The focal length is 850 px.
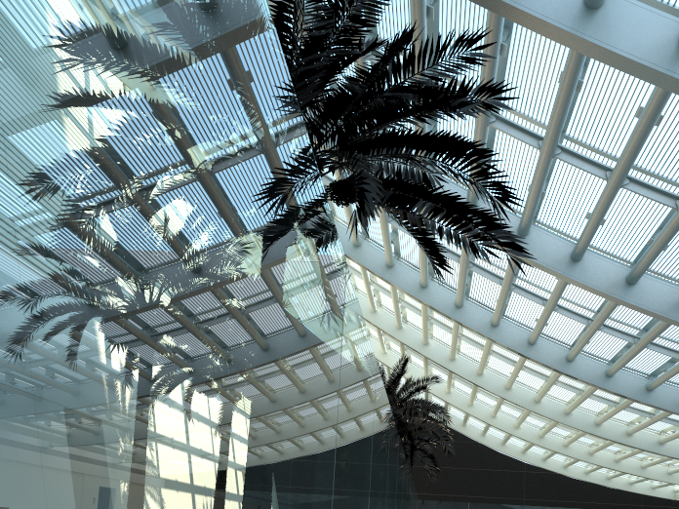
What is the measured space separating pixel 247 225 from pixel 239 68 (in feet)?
1.34

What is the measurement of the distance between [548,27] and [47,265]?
318 inches

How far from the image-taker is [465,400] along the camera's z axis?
31.6 metres

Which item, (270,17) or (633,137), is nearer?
(270,17)

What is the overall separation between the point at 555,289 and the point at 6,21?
15.3m

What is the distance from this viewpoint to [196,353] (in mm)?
1970

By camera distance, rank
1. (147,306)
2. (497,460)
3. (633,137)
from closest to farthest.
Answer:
(147,306) → (633,137) → (497,460)

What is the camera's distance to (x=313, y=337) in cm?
380

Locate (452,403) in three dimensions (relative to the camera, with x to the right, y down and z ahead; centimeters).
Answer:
(424, 551, 3159)

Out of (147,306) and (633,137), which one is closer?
(147,306)

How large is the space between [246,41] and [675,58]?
22.5ft

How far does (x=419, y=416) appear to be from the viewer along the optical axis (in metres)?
25.9

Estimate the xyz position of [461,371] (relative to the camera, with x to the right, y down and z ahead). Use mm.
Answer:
(3745, 3544, 25850)

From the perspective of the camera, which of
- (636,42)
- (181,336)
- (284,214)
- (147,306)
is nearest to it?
(147,306)

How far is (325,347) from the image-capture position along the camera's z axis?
4202 mm

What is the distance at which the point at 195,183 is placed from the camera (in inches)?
78.0

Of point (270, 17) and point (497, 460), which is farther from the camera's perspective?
point (497, 460)

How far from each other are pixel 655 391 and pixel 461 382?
33.7 feet

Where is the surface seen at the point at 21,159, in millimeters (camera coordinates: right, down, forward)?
(-418, -121, 1176)

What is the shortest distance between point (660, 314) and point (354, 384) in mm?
9397

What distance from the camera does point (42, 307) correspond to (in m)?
1.21

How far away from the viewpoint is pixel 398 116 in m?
7.88

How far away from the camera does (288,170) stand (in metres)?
3.13
